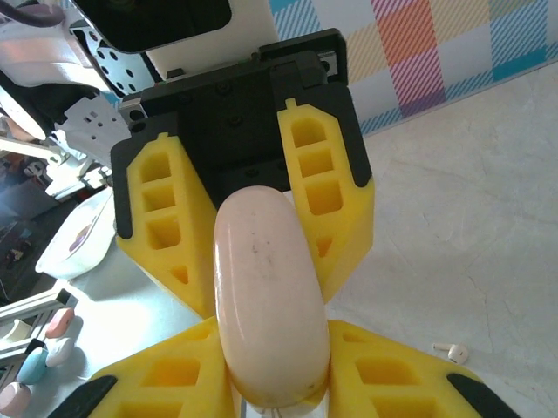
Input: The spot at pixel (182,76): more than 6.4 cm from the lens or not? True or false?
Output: True
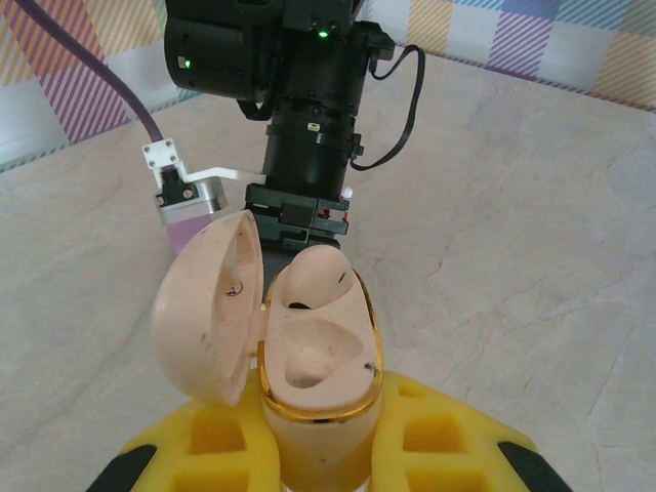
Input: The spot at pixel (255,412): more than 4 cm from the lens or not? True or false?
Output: True
